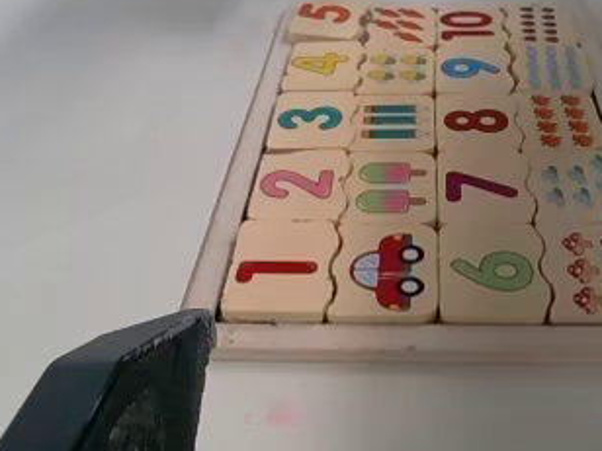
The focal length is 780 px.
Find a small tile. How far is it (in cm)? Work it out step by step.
Location: (386, 270)
Endpoints: (333, 274), (438, 274)
Size in pixels = 438 - 333 = 105 px
Physical size ~ 2.8 cm
Depth = focal length * physical size / size in pixels = 780 * 2.8 / 105 = 20.8 cm
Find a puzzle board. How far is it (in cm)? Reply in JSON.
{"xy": [436, 194], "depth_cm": 23.4}
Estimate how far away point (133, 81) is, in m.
0.30
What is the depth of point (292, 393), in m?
0.18
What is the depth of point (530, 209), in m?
0.23
